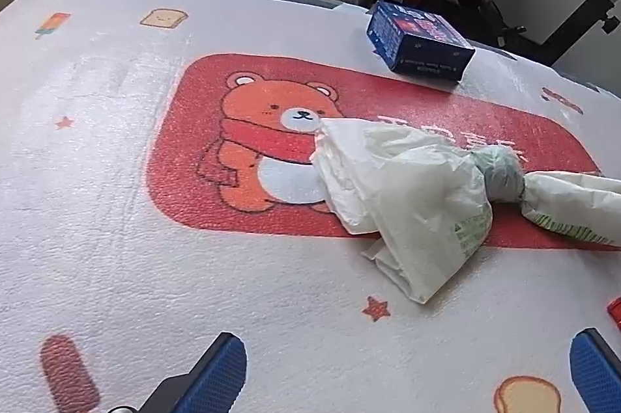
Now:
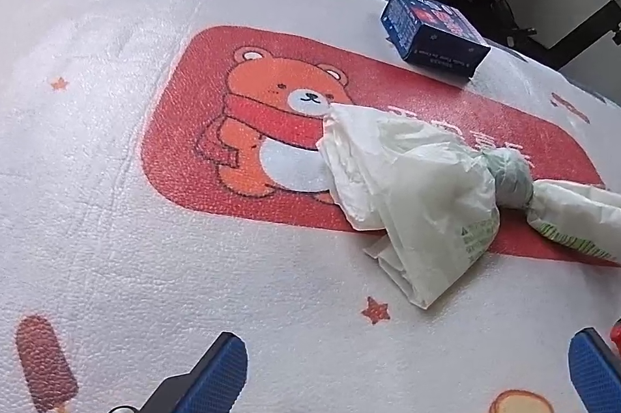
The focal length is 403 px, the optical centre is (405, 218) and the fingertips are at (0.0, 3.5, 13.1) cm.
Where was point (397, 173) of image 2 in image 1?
[385, 177]
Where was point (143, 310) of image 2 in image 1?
[158, 323]
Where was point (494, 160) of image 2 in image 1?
[482, 158]
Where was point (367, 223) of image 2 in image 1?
[361, 227]
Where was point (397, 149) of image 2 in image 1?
[385, 155]
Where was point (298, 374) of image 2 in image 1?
[305, 372]
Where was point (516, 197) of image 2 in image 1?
[508, 191]
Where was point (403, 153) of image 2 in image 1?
[391, 159]
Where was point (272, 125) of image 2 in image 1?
[268, 144]
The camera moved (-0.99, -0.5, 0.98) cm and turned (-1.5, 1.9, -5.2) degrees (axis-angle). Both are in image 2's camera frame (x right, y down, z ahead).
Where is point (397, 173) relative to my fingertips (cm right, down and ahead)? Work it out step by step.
Same point in image 1: (385, 177)
Lens distortion: small
Without the rotation = (385, 177) rotated by (1.5, -1.9, 5.2) degrees = (376, 164)
Shift in x = 376 - 397 = -21 px
Pixels from centre = 376 - 405 = -29 px
Depth = (focal length · move right - pixels from centre · move ahead) / shift = (403 · (-0.99) - (-29) · 0.98) / (-21) = (-398.97 - (-28.42)) / (-21) = -370.55 / (-21) = 17.6 cm
Right of the camera = (x - centre x) · depth / focal length = (397 - 405) · 17.6 / 403 = -0.3 cm
Down from the camera = (y - centre y) · depth / focal length = (173 - 218) · 17.6 / 403 = -2.0 cm
Offset = (right, down, depth) - fingertips = (-0.3, -2.0, 17.6) - (0.0, 3.5, 13.1) = (-0.3, -5.5, 4.5) cm
Would the fingertips close on that exact spot? no
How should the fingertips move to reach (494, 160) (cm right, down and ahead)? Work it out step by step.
Same point in image 1: (482, 158)
Lens distortion: small
Without the rotation = (482, 158) rotated by (1.5, -1.9, 5.2) degrees = (474, 154)
Shift in x = 474 - 494 = -20 px
Pixels from centre = 474 - 405 = 69 px
Depth = (focal length · move right - pixels from centre · move ahead) / shift = (403 · (-0.99) - 69 · 0.98) / (-20) = (-398.97 - 67.62) / (-20) = -466.59 / (-20) = 23.3 cm
Right of the camera = (x - centre x) · depth / focal length = (494 - 405) · 23.3 / 403 = 5.1 cm
Down from the camera = (y - centre y) · depth / focal length = (160 - 218) · 23.3 / 403 = -3.4 cm
Offset = (right, down, depth) - fingertips = (5.1, -3.4, 23.3) - (0.0, 3.5, 13.1) = (5.1, -6.9, 10.2) cm
Would the fingertips close on that exact spot? no
